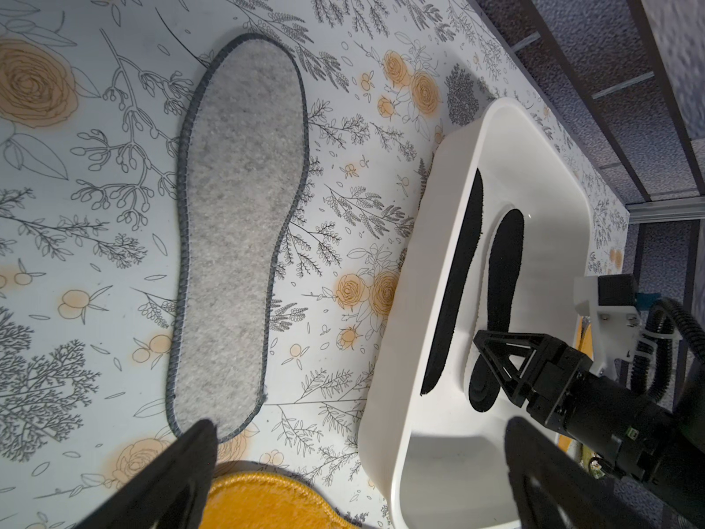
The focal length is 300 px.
Question: The spot at x=700, y=497 — depth? Answer in m. Number only.
Answer: 0.174

Question: From the camera's viewpoint, is the spot at x=638, y=317 closer in than the spot at x=703, y=468?
Answer: No.

Question: The spot at x=4, y=372 is how far from the camera? Answer in m. Number only.
Answer: 0.150

Question: Work out whether the spot at x=55, y=131 or the spot at x=695, y=125 is the more distant one.
Answer: spot at x=695, y=125

Question: Find the distance between the spot at x=404, y=341 and the camera. Answer in m. Number only.
Answer: 0.235

